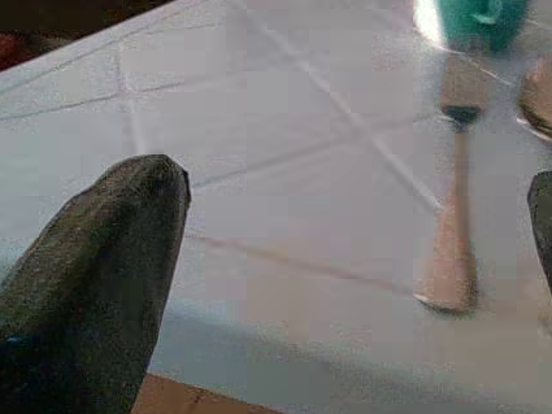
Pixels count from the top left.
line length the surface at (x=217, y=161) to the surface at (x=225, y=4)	276 mm
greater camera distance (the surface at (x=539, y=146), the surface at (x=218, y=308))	The surface at (x=539, y=146)
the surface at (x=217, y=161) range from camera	239 mm
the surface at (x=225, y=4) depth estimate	463 mm
